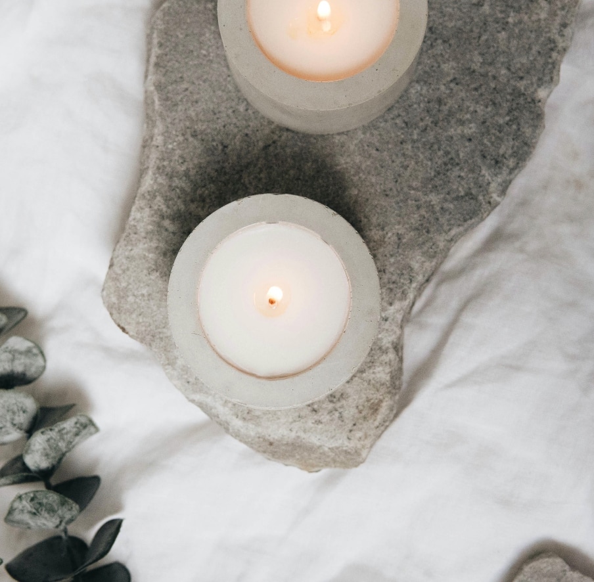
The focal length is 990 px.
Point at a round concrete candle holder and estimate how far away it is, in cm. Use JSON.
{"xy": [313, 373], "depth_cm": 25.1}
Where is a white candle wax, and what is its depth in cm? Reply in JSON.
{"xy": [274, 299], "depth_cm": 25.5}
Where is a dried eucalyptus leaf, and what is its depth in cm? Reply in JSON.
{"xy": [56, 443], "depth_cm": 28.9}
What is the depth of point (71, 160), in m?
0.320
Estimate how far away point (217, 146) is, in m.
0.280
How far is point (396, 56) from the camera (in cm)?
25.1
